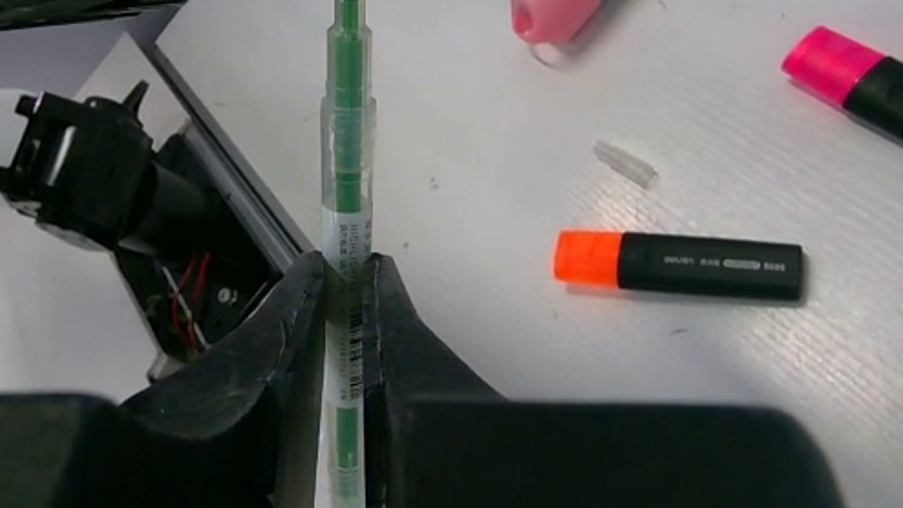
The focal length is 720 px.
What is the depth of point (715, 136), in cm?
33.9
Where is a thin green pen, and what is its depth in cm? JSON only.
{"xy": [348, 105], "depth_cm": 12.8}
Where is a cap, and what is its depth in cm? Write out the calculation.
Location: (827, 63)
Edges: (807, 38), (856, 84)
Span in pixels = √((856 − 807)² + (84 − 38)²) = 67 px
Physical span ≈ 2.9 cm
Distance from the camera = focal length × physical span / span in pixels = 720 × 2.9 / 67 = 31.2 cm
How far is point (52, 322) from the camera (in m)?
0.61
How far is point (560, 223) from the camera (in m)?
0.37
